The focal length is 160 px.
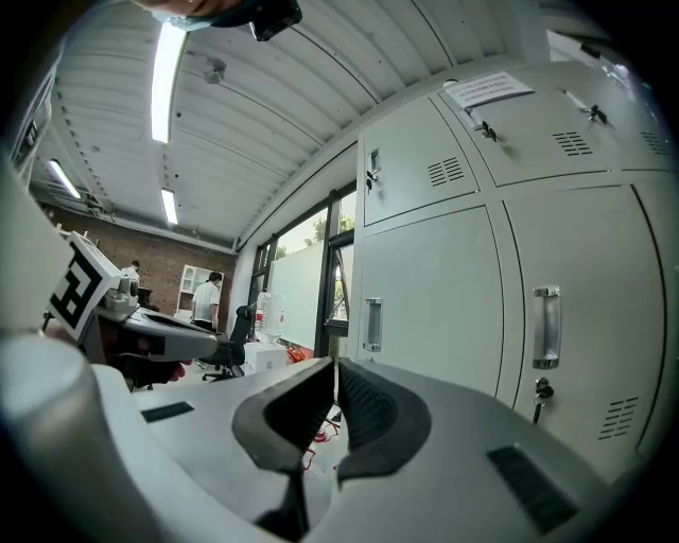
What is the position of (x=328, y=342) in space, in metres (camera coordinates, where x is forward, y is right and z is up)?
(1.400, -0.101, -0.629)

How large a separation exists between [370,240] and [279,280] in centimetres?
232.3

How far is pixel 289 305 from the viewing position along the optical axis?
2.107m

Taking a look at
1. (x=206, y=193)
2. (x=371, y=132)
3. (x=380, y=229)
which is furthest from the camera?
(x=206, y=193)

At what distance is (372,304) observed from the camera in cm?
31.6

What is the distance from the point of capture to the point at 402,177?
0.332 metres

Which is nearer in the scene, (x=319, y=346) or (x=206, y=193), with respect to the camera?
(x=319, y=346)

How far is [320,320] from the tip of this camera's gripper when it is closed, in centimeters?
135.0

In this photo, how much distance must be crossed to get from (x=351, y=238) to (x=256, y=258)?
9.144ft

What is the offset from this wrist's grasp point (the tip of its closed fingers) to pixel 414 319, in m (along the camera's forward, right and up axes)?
(0.146, 0.134, -0.026)

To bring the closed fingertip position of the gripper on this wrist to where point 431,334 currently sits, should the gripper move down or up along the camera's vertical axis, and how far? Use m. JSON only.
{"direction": "down", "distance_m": 0.045}

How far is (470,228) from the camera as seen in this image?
0.704ft

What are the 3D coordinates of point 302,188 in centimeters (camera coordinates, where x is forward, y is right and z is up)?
(181.3, -44.8, 104.9)

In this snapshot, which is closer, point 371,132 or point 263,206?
point 371,132

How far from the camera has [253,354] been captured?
1.112m

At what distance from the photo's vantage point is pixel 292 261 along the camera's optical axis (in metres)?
2.257

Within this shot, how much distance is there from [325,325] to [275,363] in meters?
0.531

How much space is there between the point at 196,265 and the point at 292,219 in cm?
285.9

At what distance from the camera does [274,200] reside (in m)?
2.116

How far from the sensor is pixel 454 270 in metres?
0.223

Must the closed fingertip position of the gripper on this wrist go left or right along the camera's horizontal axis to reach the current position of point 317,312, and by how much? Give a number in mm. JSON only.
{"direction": "left", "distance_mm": 192}

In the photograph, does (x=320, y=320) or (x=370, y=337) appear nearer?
(x=370, y=337)

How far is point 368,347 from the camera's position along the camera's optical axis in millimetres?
299

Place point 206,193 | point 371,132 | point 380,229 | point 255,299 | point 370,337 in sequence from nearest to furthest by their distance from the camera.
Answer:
1. point 370,337
2. point 380,229
3. point 371,132
4. point 206,193
5. point 255,299

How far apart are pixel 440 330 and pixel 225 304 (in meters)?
4.487

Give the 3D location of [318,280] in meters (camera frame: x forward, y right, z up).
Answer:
(1.734, -0.224, -0.078)

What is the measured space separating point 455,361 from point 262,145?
7.257 feet
